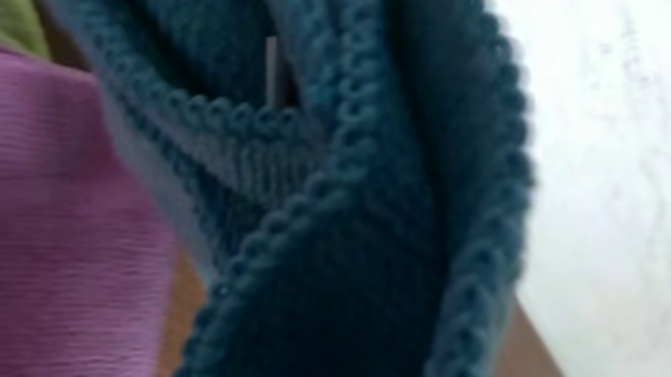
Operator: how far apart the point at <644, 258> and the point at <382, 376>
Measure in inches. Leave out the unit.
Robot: 17.8
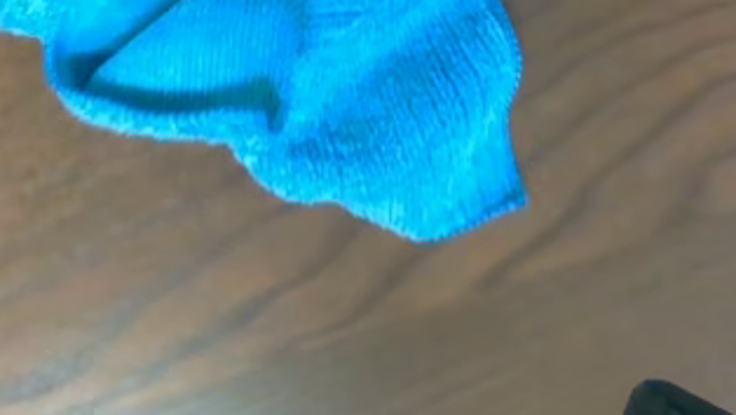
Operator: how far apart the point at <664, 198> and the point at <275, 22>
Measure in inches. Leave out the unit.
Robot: 6.1
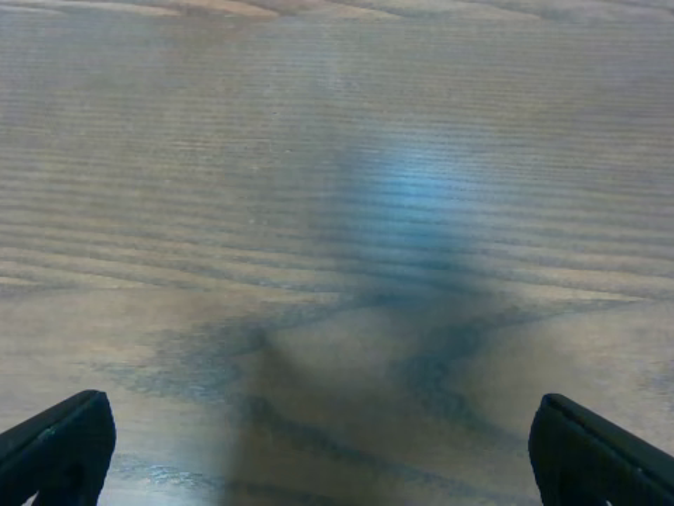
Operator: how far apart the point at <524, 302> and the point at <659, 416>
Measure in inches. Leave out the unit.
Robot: 2.6
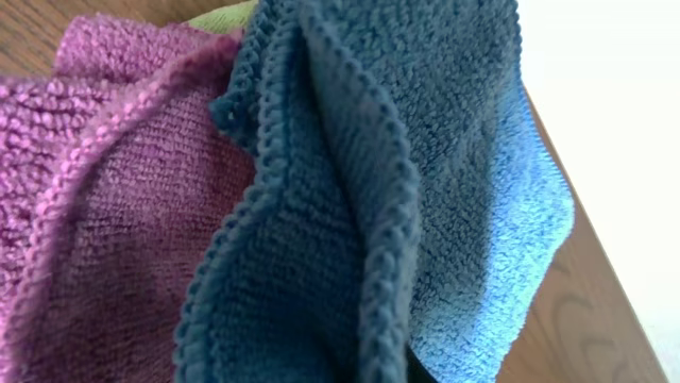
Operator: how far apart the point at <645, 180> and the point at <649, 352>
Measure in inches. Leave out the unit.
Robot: 16.8
